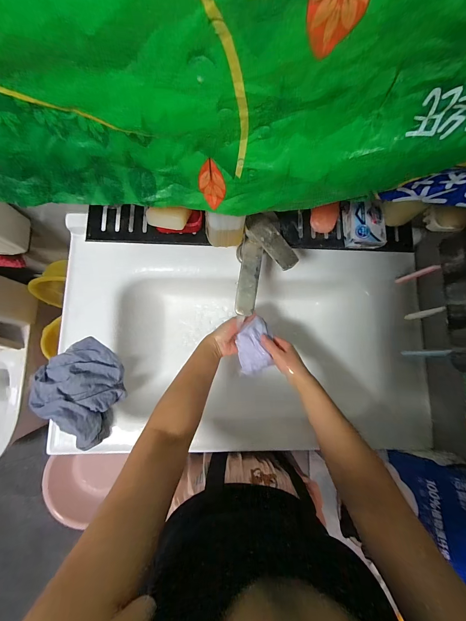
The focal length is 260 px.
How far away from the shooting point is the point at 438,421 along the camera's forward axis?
57.4cm

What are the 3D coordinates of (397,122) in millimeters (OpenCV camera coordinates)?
(110, -125, 176)

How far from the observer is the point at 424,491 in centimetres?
48.8

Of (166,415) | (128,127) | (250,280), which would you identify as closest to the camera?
(128,127)

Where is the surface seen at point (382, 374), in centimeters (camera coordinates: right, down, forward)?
(36.8, 15.7, 65.0)

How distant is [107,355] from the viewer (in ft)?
1.85

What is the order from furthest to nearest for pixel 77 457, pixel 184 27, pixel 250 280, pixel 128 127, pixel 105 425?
pixel 77 457
pixel 105 425
pixel 250 280
pixel 128 127
pixel 184 27

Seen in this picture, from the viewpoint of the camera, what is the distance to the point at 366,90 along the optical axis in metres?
0.16

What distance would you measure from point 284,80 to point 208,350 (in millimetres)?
433

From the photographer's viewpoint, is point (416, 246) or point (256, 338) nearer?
point (256, 338)

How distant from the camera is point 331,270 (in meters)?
0.70

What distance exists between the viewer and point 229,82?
14.8 cm

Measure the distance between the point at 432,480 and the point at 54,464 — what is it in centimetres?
128.1

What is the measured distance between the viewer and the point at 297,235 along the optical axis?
48.5 centimetres

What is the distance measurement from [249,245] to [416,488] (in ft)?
1.83

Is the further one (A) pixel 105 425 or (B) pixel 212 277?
(B) pixel 212 277

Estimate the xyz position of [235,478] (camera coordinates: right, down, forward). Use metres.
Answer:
(0.005, 0.294, 0.463)

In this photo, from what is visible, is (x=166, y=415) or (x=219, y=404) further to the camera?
(x=219, y=404)

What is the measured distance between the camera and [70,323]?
1.876 ft

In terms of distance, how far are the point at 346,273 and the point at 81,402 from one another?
67.0 centimetres

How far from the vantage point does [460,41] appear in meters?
0.13

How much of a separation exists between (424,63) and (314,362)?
2.155 ft

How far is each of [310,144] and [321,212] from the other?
295 millimetres
